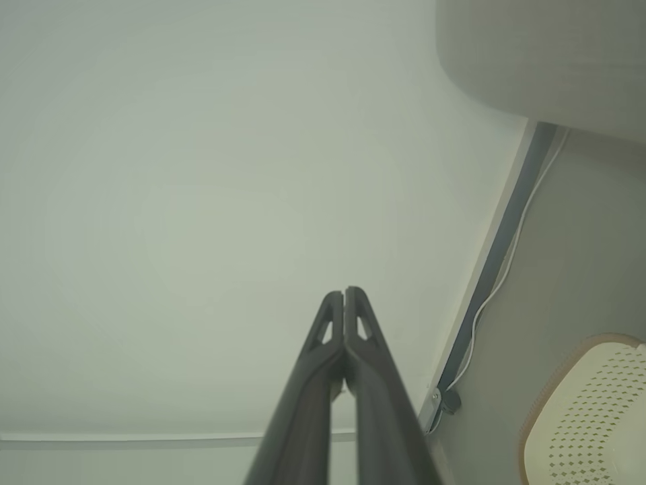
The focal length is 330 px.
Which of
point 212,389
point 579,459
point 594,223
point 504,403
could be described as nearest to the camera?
point 579,459

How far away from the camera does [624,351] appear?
337 mm

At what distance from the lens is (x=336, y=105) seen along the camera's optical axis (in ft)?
2.011

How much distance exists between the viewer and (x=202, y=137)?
2.002 feet

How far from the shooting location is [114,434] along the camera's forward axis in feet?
2.812

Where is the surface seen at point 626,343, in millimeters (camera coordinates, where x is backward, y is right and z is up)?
(-328, 331, -110)

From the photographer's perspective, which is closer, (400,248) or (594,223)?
(594,223)

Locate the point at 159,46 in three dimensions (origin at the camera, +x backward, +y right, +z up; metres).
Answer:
(-0.550, -0.256, 0.308)

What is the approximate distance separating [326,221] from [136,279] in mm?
411

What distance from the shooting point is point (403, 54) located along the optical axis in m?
0.593

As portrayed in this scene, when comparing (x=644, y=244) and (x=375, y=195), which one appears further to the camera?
(x=375, y=195)

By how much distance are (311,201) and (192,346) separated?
0.446 meters

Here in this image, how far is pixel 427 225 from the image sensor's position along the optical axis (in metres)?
0.727

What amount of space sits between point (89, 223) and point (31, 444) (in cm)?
70.3

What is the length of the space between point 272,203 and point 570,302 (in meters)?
0.589

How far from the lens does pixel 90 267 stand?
67.9cm

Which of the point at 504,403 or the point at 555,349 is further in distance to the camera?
the point at 504,403

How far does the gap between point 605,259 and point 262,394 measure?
81.1 centimetres

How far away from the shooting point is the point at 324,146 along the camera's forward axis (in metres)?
0.639

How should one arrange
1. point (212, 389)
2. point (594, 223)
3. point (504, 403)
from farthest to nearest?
point (212, 389) → point (504, 403) → point (594, 223)

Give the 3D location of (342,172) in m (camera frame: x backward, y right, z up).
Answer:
(-0.661, 0.037, 0.138)

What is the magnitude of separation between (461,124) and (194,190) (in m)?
0.531

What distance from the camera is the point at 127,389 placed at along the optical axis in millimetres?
806
